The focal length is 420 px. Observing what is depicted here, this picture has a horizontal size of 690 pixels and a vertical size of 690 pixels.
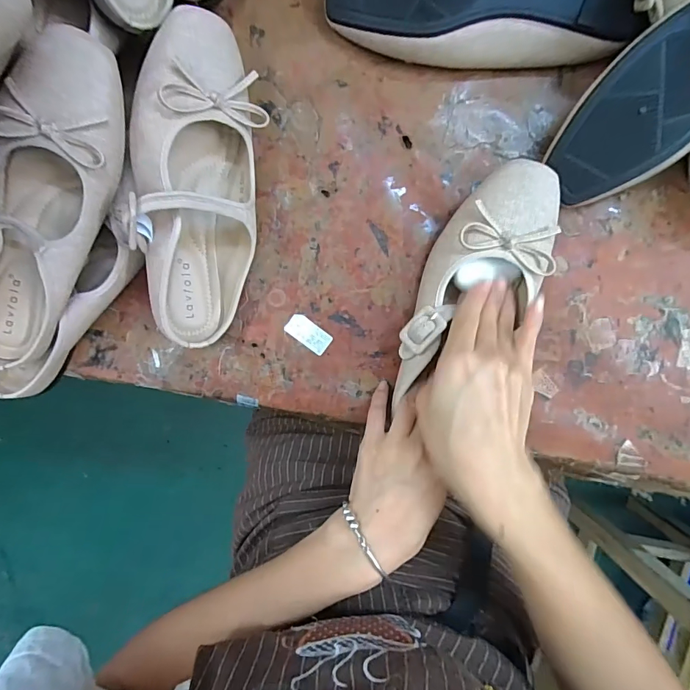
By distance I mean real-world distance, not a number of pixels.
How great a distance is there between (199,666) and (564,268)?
0.39 m

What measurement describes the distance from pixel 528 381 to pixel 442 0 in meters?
0.28

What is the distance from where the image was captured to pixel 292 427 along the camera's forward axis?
46.6 cm

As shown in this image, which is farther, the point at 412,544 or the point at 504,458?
the point at 412,544

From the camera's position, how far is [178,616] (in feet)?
1.02

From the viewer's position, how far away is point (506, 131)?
1.171ft

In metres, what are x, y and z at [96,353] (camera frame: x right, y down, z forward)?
(-0.225, 0.008, 0.376)

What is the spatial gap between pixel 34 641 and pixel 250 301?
27.2cm

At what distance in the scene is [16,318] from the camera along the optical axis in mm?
330

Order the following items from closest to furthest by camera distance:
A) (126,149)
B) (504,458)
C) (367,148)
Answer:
(504,458) < (126,149) < (367,148)

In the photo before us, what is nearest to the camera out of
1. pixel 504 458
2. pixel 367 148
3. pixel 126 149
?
pixel 504 458

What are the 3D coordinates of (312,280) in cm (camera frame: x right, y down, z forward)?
(-2.9, -5.6, 36.9)

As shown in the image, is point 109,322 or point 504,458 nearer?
point 504,458

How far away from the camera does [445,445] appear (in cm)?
27.8

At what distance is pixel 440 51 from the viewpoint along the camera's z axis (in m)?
0.33

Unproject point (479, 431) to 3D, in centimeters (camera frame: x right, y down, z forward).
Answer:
(8.6, 5.6, 27.3)

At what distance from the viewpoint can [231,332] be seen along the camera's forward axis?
1.222ft

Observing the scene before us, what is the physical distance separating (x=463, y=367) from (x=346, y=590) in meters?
0.18

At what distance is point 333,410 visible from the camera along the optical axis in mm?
377

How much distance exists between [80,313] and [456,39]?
14.16 inches

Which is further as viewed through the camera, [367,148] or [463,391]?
[367,148]

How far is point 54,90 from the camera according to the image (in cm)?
27.1

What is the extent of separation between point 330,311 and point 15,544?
134.6 centimetres
